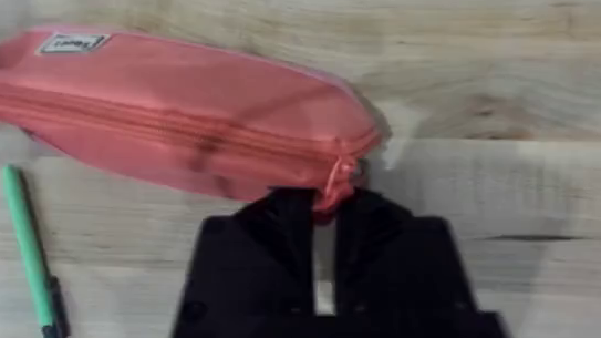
Question: For the log: distance between the spot at (269, 160) and the spot at (495, 306)? Answer in cm.
Answer: It comes to 16.9 cm.

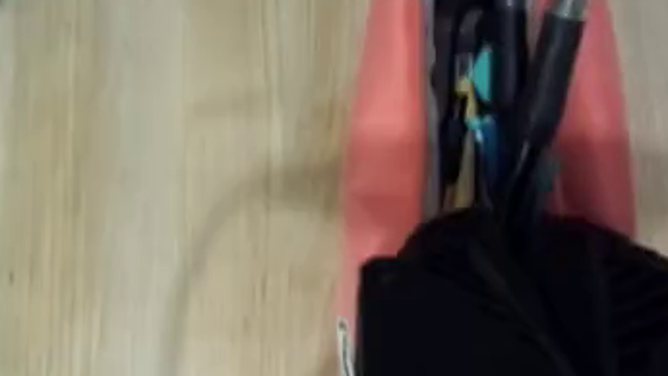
Question: For the log: distance between the spot at (455, 111) and the spot at (252, 359)? Answer in cm.
Answer: It comes to 13.9 cm.

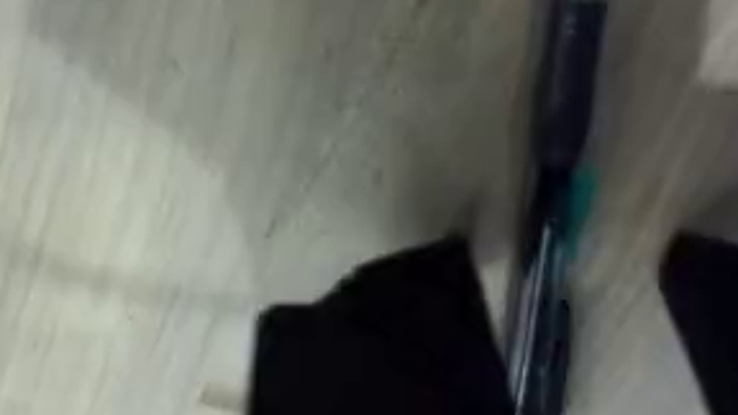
Question: For the log: distance between the spot at (539, 83) and the spot at (67, 377)? Answer in cm.
Answer: It comes to 13.0 cm.

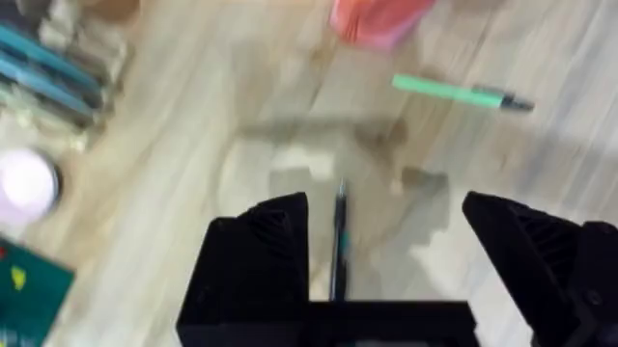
Question: For the log: distance between the spot at (494, 301) and the spot at (337, 34)? Answer in cm.
Answer: It comes to 33.1 cm.

